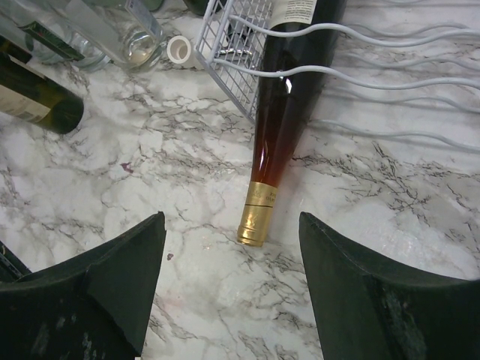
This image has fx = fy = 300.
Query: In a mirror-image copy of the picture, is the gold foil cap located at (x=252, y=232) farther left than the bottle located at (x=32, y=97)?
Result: yes
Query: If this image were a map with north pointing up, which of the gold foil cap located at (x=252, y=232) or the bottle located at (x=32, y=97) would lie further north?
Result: the bottle
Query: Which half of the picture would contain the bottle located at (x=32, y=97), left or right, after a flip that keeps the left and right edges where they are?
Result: left
